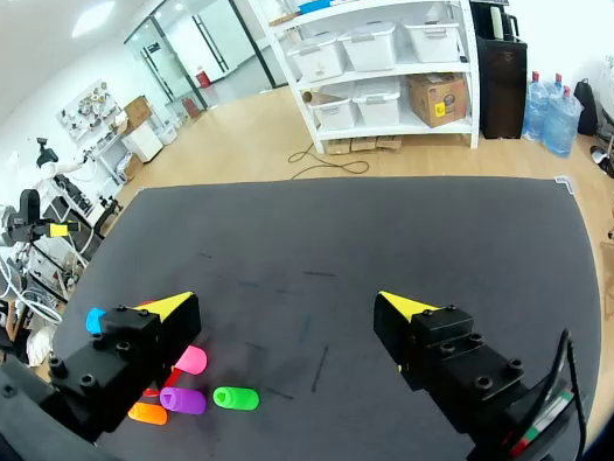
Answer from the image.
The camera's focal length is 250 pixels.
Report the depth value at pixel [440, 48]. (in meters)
0.83 meters
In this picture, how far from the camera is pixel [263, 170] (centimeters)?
187 centimeters
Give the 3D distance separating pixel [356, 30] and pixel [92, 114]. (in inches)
162 inches
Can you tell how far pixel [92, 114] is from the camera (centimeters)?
251 centimeters
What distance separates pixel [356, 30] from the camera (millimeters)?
998 millimeters
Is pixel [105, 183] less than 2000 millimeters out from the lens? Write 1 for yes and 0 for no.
0
